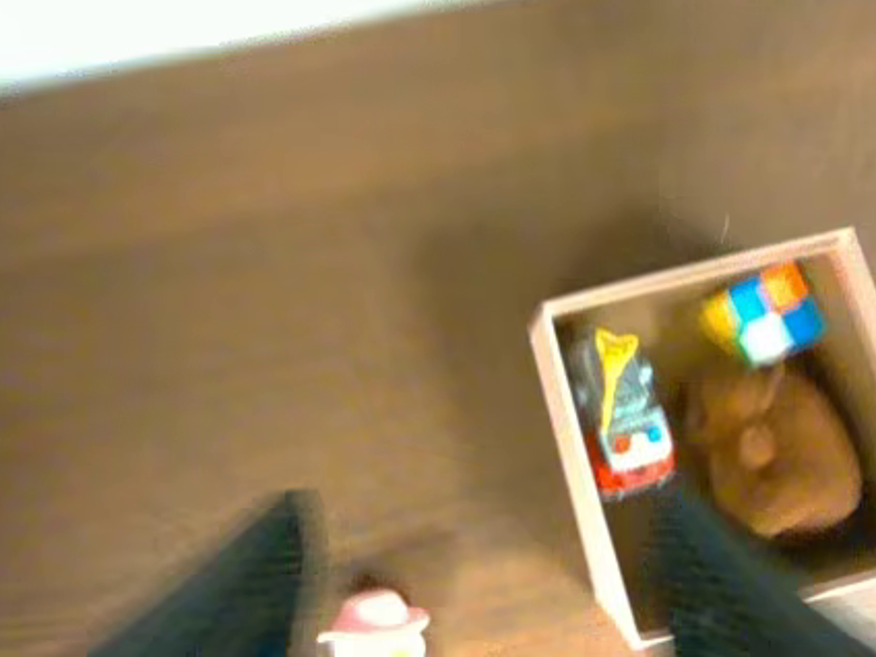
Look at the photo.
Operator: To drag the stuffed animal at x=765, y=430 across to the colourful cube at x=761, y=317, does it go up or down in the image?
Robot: Up
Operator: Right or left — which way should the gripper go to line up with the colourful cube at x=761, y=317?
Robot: Right
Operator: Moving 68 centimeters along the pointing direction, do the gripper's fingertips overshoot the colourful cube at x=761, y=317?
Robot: Yep
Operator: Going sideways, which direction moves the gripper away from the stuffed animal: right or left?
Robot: Left
